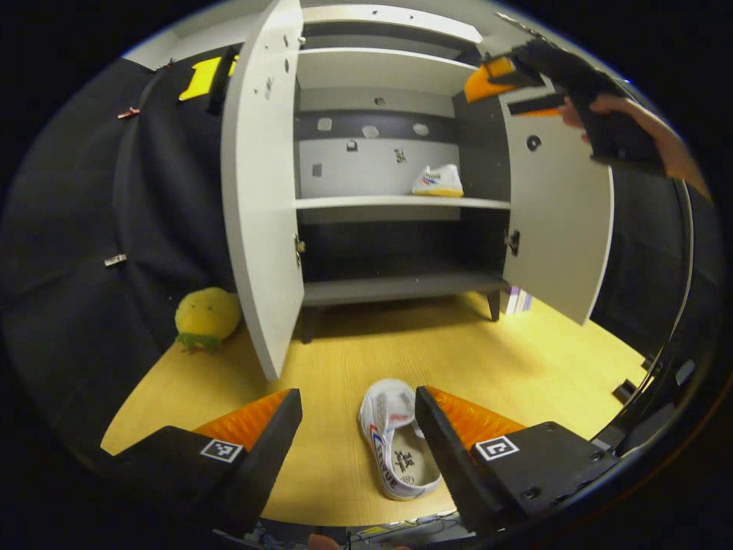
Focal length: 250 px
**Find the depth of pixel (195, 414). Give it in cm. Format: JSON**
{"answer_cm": 27.7}

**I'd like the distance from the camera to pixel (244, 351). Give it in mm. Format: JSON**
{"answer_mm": 480}

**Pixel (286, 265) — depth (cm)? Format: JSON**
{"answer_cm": 33.7}

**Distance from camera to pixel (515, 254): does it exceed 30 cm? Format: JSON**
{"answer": true}

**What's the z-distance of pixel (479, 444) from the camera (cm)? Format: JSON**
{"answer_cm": 6.7}

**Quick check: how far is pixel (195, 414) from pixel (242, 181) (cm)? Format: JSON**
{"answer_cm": 42.6}

